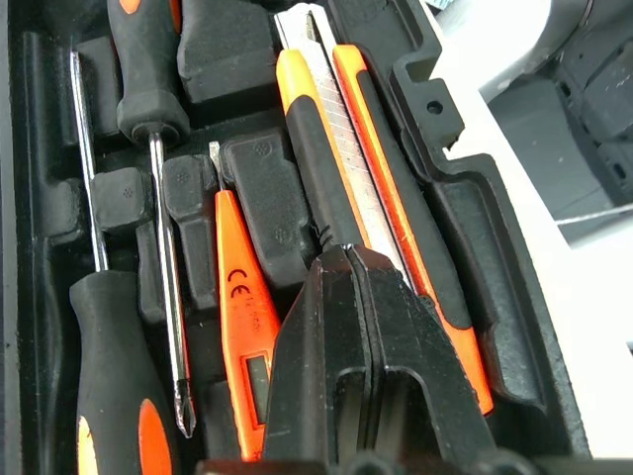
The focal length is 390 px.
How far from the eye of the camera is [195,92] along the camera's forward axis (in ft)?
0.444

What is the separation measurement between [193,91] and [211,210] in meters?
0.046

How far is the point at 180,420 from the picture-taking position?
0.102 metres

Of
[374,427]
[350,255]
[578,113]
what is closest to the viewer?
[374,427]

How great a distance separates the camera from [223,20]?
137 mm

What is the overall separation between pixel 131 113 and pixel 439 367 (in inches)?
4.74

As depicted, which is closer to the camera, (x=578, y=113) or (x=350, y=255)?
(x=350, y=255)

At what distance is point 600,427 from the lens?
11.2 cm

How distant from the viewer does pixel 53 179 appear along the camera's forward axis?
128mm

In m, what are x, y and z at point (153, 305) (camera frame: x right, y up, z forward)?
(-0.048, -0.020, 0.115)

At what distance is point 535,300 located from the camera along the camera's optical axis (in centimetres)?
9.7

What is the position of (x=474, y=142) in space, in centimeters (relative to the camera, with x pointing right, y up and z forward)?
(5.6, 3.4, 13.7)

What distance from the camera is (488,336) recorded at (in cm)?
10.3

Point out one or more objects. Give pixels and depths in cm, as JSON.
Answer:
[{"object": "slim orange screwdriver", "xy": [241, 308], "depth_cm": 10.9}, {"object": "utility knife", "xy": [341, 179], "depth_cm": 11.3}]

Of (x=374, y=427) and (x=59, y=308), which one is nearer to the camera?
(x=374, y=427)

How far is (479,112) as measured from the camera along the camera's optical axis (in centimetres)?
14.1

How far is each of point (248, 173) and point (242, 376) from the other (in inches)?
2.31

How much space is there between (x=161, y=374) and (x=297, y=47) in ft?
0.368
